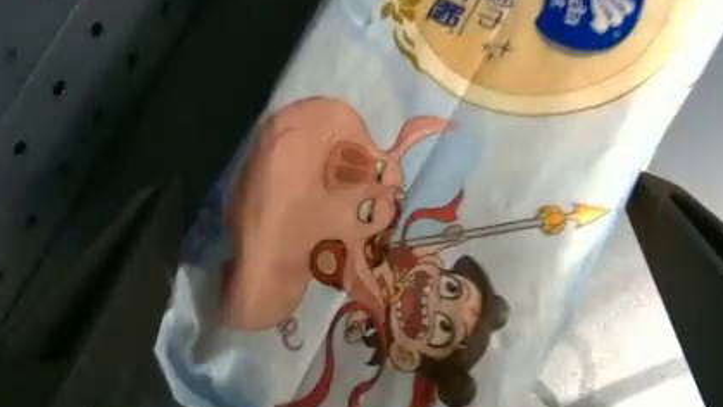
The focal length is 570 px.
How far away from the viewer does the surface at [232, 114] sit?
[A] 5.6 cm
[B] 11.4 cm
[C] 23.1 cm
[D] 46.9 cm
[C]
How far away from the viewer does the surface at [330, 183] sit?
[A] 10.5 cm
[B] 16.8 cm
[A]
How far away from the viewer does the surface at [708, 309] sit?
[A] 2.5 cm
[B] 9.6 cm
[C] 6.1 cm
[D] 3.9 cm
[B]
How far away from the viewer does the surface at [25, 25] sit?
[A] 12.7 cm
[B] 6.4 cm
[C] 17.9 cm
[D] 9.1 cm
[C]
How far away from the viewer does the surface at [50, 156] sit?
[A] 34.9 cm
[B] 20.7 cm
[B]
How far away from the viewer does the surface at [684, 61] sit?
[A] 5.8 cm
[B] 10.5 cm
[B]
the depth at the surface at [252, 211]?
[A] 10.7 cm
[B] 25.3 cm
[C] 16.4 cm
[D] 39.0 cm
[A]
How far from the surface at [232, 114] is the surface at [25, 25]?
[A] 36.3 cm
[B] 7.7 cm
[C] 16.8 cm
[B]
